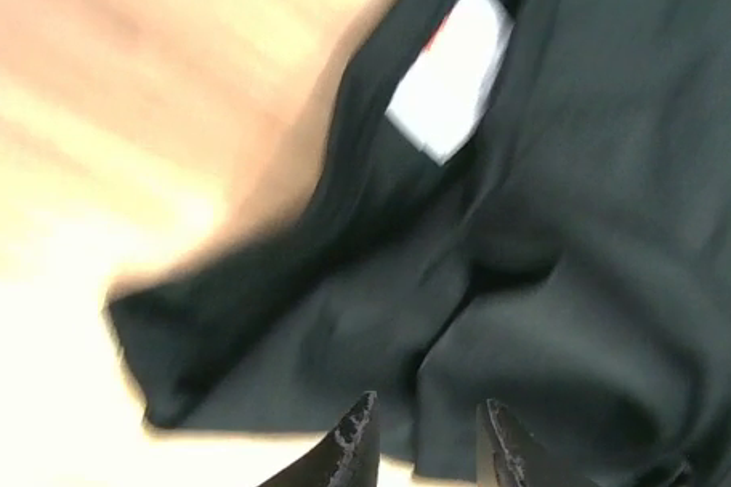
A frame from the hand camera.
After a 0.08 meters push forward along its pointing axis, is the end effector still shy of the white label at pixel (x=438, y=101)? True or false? False.
